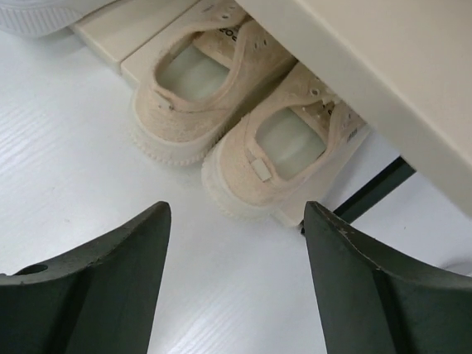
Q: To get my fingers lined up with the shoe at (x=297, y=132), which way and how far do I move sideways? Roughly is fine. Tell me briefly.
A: Roughly 2 inches right for the shoe at (x=297, y=132).
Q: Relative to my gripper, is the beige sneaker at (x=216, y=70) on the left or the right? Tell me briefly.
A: Left, as far as I can tell.
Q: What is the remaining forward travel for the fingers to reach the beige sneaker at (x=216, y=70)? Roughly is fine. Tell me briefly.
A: 6 inches forward.
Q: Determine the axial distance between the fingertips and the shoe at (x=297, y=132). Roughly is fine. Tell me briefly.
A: 5 inches.
